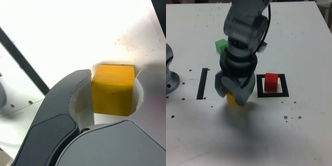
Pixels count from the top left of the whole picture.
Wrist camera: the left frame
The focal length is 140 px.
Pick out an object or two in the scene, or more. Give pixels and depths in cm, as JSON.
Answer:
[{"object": "yellow cube", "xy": [113, 90], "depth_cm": 11.9}]

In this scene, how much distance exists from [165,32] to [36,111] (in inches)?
9.32

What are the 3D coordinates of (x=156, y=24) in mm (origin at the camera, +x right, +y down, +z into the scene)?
(72, -57, 128)

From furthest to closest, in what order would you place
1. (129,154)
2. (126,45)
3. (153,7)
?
(126,45) > (153,7) > (129,154)

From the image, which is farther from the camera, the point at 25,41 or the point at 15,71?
the point at 15,71

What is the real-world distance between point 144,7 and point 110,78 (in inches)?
2.94

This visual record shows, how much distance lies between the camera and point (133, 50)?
14.7 cm

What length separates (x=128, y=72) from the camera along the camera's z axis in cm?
13.5

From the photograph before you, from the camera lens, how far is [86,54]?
0.167 m

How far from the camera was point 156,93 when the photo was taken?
2.93 inches

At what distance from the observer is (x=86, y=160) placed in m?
0.051

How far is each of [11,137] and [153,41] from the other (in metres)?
0.372

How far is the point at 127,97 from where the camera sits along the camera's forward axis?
0.388 ft

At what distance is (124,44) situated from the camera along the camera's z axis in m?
0.147

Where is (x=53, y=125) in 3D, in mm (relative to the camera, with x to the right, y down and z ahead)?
(-15, 22, 71)

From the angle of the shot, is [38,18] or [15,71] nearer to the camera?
[38,18]

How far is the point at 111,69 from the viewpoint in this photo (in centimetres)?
14.5

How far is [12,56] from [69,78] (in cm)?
14.3
